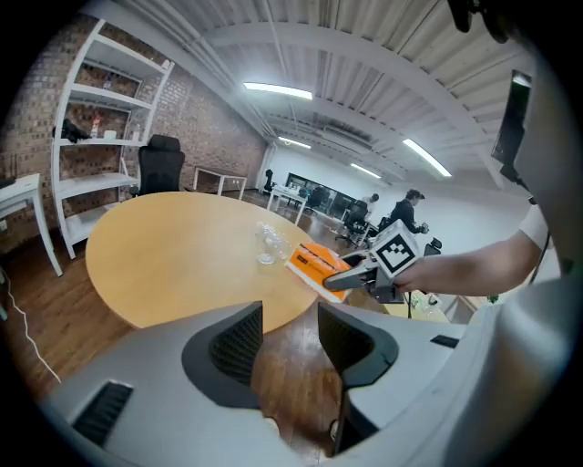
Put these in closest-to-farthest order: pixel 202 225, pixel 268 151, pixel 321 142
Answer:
pixel 202 225, pixel 321 142, pixel 268 151

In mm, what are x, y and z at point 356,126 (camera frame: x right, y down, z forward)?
(1380, -2236, 2321)

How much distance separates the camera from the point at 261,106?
3.166 meters

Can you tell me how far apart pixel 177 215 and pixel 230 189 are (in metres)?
4.461

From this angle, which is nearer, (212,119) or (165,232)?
(165,232)

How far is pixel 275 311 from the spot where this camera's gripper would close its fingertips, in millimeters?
223

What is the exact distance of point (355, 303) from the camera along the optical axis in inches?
57.36

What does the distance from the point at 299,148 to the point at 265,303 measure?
612.7 cm

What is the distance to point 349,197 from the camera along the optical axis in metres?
5.481

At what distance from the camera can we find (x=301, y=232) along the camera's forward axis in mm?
839

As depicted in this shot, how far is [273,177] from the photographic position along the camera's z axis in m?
5.894

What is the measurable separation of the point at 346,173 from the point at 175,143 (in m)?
5.689

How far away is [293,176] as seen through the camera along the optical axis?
224.67 inches

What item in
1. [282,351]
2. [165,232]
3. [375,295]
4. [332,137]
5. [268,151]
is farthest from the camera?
[268,151]

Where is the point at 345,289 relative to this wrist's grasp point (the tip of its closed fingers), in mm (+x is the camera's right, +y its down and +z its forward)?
(97, 58, 133)

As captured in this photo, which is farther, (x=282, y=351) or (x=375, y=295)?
(x=282, y=351)

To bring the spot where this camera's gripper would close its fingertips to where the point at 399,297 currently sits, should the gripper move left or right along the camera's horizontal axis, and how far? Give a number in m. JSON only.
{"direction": "right", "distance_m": 0.210}

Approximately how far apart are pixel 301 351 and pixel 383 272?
39.62 inches

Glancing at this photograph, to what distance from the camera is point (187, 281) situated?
0.263m

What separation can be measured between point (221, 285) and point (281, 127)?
209.79 inches

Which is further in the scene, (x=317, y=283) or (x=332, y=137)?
(x=332, y=137)

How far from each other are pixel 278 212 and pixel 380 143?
358.1cm

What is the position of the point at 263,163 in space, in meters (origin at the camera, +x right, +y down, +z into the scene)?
(-1.231, -3.054, 5.709)

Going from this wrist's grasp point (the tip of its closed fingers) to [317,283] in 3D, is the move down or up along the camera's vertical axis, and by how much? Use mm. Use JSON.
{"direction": "down", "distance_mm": 53}

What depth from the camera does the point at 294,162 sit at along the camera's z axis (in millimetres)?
5525

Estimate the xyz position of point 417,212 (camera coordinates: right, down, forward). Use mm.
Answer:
(3675, -554, 3150)

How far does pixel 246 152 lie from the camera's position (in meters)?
4.346
